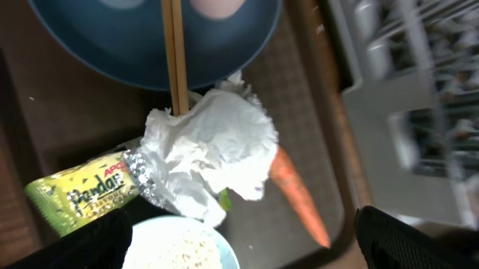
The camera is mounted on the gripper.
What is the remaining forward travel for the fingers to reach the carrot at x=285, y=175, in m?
0.124 meters
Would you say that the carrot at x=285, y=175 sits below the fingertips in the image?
no
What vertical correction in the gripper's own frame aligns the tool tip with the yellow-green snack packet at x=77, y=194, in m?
0.055 meters down
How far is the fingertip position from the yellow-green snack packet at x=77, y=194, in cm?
16.2 centimeters
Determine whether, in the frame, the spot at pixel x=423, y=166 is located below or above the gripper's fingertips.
above
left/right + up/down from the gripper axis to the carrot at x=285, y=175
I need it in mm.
43 millimeters to the right and 68 millimeters down
